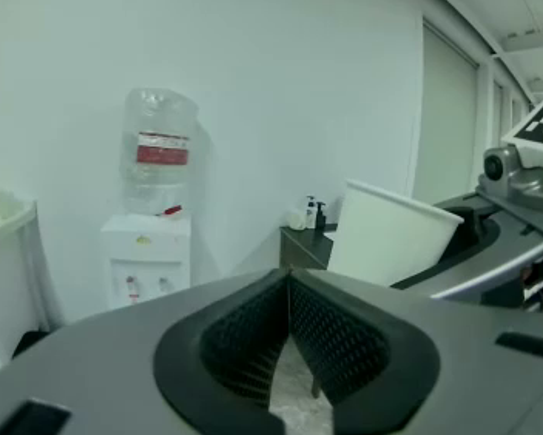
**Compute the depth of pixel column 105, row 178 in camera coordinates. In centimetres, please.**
85

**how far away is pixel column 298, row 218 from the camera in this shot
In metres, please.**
1.17

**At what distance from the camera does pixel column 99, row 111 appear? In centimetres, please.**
76

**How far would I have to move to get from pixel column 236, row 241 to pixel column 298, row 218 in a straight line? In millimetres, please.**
324

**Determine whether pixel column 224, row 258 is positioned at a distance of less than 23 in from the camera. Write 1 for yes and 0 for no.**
0

